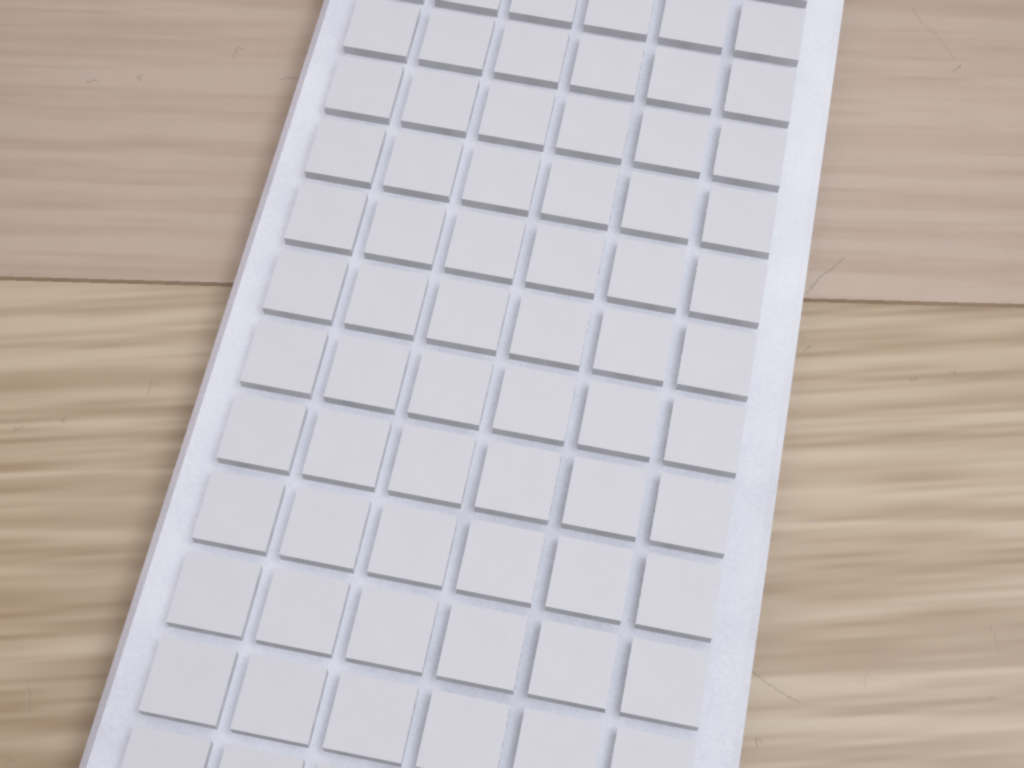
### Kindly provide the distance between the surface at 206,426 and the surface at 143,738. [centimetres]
7.1

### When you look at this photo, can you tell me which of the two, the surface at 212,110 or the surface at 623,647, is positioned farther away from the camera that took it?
surface at 212,110

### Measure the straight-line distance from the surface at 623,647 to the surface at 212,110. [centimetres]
17.7

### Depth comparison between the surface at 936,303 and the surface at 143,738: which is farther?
surface at 936,303

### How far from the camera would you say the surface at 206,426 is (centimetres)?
36.7

